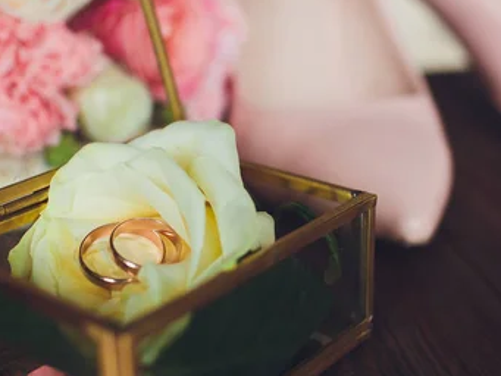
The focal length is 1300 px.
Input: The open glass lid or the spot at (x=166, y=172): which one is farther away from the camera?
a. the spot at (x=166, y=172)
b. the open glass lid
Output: b. the open glass lid
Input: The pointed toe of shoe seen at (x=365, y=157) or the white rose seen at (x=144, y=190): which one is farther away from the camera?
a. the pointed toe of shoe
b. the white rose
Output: a. the pointed toe of shoe
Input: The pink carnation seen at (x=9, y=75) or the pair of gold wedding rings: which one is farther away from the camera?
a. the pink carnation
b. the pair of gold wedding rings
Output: a. the pink carnation
